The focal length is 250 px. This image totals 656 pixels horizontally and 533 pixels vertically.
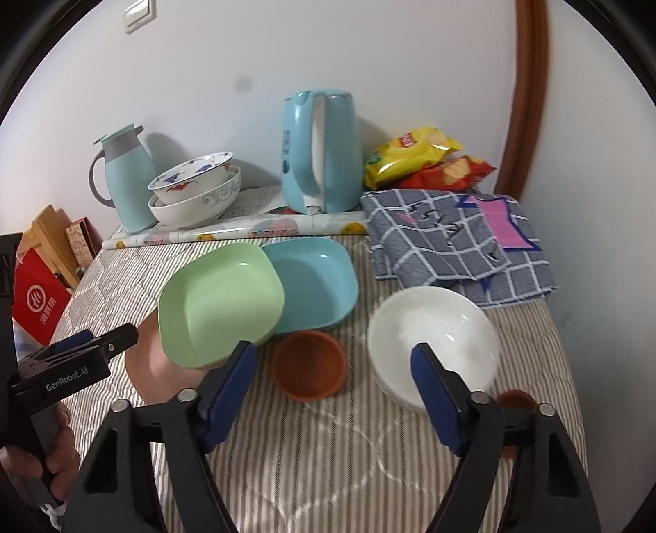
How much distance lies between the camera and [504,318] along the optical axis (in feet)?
0.894

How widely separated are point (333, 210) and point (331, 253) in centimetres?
10.2

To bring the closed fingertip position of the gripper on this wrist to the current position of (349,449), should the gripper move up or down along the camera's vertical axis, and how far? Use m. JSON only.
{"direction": "down", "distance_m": 0.117}

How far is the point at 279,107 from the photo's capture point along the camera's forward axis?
406mm

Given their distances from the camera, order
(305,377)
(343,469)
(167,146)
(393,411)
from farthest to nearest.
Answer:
(167,146) > (305,377) > (393,411) > (343,469)

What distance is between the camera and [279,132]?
0.446 m

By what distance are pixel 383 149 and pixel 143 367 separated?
20.23 inches

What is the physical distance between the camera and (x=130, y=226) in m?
0.425

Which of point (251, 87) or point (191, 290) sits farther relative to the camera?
point (251, 87)

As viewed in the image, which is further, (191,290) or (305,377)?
(191,290)

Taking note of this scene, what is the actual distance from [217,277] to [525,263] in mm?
411

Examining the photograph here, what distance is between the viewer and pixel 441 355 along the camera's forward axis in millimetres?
227

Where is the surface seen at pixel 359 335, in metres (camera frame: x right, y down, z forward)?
(0.029, 0.061, 0.272)

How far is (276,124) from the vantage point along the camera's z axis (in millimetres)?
434

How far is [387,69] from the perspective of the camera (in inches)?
13.62

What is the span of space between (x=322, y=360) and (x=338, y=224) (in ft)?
0.671

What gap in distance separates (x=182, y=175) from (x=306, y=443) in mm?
546

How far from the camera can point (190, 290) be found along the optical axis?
274 mm

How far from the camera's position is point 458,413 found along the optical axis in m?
0.065

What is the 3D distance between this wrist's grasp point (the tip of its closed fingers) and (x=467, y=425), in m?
0.079

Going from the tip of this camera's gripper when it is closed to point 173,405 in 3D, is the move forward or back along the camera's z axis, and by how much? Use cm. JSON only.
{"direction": "back", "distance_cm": 6.6}

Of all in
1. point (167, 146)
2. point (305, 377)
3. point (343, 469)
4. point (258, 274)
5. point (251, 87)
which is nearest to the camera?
point (343, 469)

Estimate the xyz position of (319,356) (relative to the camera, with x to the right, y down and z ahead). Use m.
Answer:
(-0.014, 0.077, 0.244)

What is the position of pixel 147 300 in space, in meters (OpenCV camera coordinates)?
(-0.291, 0.033, 0.316)

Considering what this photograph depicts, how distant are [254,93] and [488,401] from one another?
1.823 feet

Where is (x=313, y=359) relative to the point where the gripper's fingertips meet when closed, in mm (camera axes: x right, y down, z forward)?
(-21, 43, 115)
